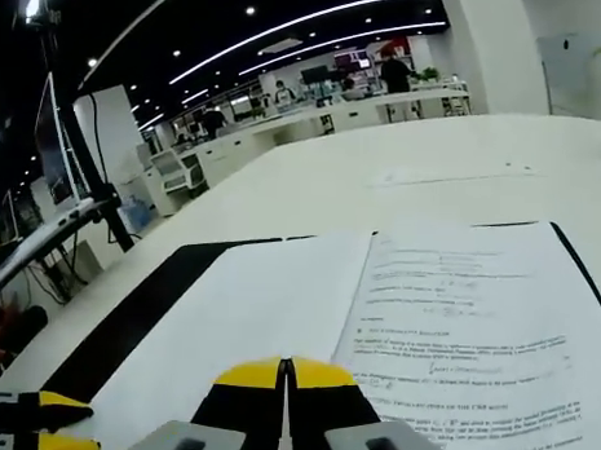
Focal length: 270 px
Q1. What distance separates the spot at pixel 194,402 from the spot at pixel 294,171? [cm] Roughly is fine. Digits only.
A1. 52

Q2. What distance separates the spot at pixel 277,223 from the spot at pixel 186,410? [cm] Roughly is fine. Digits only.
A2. 27

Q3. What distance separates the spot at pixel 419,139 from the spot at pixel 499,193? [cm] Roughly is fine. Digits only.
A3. 36

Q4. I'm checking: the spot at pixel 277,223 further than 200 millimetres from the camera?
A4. Yes.

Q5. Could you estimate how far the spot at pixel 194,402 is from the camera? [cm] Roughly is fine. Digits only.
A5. 14

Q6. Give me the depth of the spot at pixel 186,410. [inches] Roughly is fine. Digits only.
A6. 5

